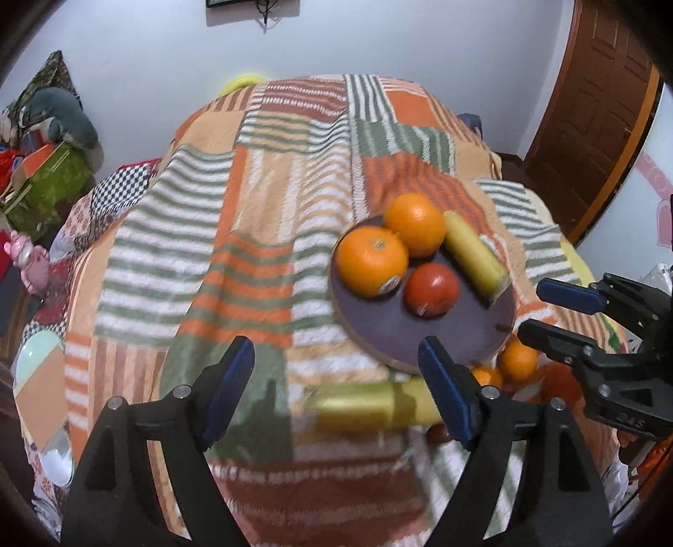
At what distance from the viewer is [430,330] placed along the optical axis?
21.4 centimetres

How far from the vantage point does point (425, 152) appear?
1.286ft

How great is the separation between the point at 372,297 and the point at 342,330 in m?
0.045

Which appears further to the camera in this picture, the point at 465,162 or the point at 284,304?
the point at 465,162

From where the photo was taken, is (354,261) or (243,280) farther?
(243,280)

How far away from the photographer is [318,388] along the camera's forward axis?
0.155m

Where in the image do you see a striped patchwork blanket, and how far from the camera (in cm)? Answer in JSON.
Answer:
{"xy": [261, 235], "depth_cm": 27.2}

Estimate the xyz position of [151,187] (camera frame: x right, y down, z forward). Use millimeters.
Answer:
(-231, -104, 247)

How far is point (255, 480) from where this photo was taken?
5.12 inches

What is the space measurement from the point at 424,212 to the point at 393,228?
3.3cm

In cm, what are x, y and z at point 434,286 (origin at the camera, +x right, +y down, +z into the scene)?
(7.8, 1.2, 19.9)

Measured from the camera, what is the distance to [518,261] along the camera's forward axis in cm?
26.9

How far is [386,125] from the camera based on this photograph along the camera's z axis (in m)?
0.426

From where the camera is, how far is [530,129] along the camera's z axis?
1425 millimetres

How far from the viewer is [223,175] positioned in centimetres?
31.8

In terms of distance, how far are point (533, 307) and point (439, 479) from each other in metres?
0.212

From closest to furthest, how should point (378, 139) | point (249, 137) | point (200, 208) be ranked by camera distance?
point (200, 208) < point (249, 137) < point (378, 139)

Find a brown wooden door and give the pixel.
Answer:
[597, 105]

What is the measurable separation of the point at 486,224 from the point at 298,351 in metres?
0.282
